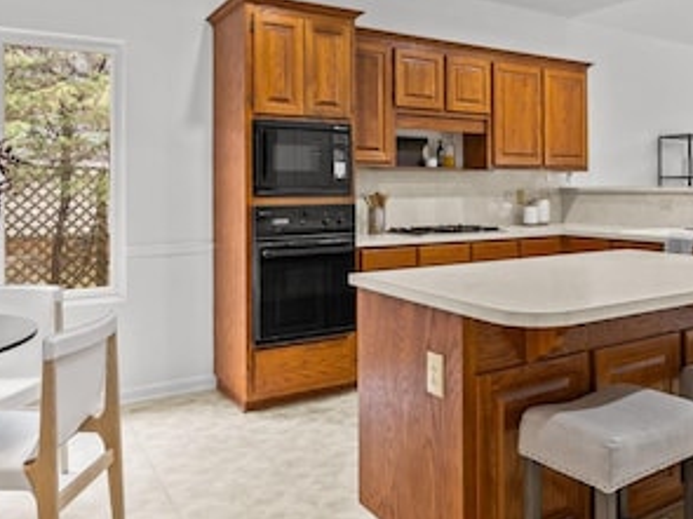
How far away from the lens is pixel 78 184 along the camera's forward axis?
13.3ft

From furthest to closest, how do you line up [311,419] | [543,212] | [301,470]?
[543,212] → [311,419] → [301,470]

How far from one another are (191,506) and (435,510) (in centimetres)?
113

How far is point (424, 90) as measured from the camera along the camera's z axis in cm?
460

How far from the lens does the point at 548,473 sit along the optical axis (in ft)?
6.76

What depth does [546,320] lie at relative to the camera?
1602 millimetres

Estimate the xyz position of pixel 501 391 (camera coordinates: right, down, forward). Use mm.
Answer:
(466, 383, 1984)

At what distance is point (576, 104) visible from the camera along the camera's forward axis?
17.5 ft

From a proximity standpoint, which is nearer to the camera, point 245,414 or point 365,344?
point 365,344

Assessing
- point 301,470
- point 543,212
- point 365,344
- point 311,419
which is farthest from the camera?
point 543,212

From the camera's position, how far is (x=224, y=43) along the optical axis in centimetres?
400

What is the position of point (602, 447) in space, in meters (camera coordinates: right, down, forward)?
(0.62, 0.45, 1.61)

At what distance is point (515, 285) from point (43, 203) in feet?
9.68

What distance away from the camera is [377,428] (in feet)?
8.00

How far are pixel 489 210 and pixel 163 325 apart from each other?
263cm

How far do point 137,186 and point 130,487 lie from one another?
1726mm

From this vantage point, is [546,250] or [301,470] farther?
[546,250]

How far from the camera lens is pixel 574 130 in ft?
17.5

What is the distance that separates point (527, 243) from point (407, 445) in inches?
117

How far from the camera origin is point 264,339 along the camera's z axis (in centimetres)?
385

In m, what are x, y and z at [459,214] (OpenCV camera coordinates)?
(0.91, -0.36, 5.22)

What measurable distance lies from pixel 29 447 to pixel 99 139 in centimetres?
232
